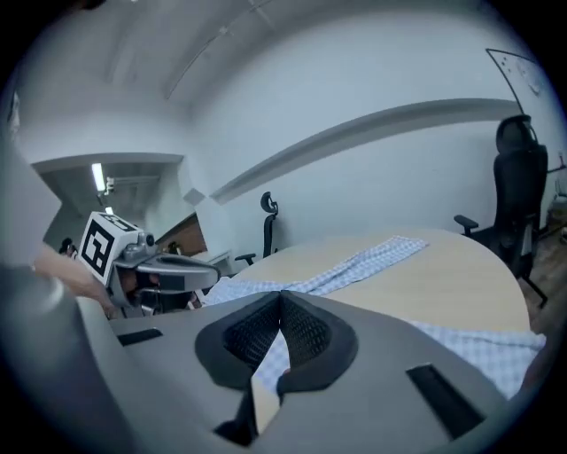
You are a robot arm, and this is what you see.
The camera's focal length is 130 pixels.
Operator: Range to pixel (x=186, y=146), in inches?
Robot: Somewhere near 59.4 inches.
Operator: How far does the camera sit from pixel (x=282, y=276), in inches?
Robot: 19.9 inches from the camera.
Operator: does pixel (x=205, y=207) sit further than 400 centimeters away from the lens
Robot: No
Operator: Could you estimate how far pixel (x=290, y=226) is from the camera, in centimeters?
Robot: Its depth is about 132.2 centimeters.
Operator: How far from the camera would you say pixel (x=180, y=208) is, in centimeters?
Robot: 223.5 centimeters or so.
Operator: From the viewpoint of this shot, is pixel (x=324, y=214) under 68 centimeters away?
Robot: No
